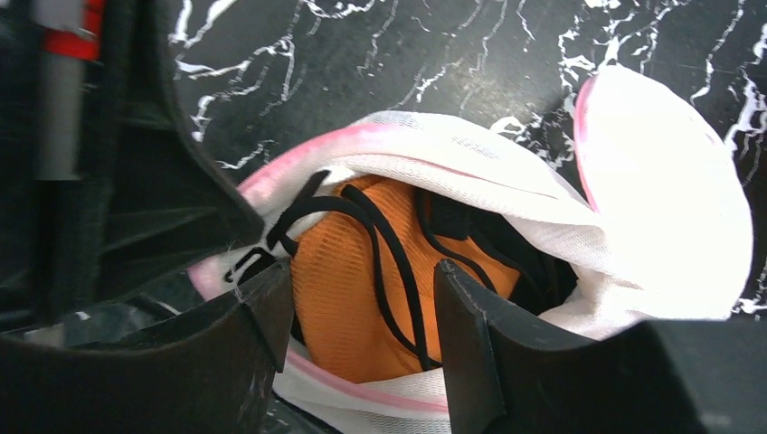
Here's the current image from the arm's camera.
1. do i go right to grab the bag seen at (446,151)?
Yes.
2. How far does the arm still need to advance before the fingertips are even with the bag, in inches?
~1.3 inches.
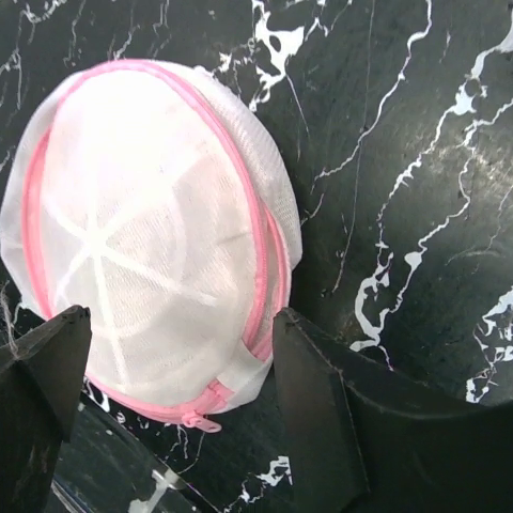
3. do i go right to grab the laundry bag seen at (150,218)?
No.
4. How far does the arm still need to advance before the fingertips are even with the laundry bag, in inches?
~2.4 inches.
